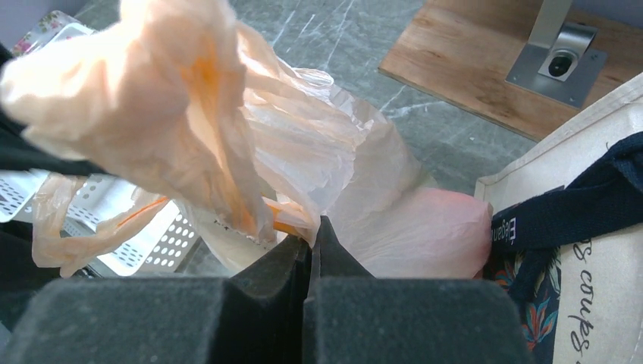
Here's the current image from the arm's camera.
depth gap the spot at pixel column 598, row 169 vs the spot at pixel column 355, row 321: 15 centimetres
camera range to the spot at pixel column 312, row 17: 58 centimetres
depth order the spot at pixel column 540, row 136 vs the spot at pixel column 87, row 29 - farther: the spot at pixel column 87, row 29
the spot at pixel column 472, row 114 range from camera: 47 centimetres
